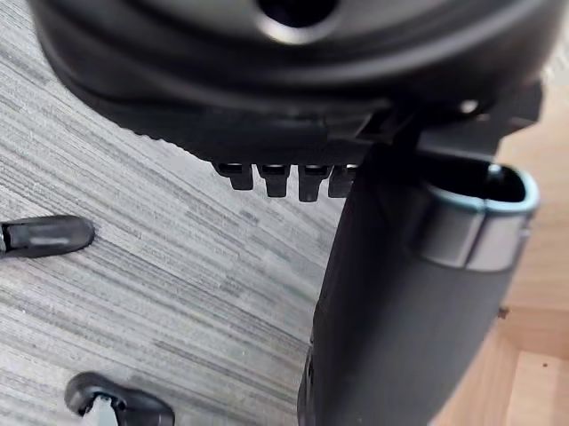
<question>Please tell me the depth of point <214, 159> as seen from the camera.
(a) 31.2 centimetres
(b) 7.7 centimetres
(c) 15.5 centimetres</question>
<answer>b</answer>
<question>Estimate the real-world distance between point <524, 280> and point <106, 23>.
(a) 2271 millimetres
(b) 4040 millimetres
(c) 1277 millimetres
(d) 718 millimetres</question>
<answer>d</answer>
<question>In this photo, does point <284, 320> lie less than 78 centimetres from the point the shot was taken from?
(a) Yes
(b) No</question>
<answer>a</answer>
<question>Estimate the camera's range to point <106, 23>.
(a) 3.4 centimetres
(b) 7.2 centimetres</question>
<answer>a</answer>
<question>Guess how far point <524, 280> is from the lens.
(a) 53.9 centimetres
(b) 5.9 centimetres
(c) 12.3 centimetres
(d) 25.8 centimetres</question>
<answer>a</answer>
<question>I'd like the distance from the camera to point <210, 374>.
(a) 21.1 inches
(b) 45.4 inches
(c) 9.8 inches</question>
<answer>a</answer>
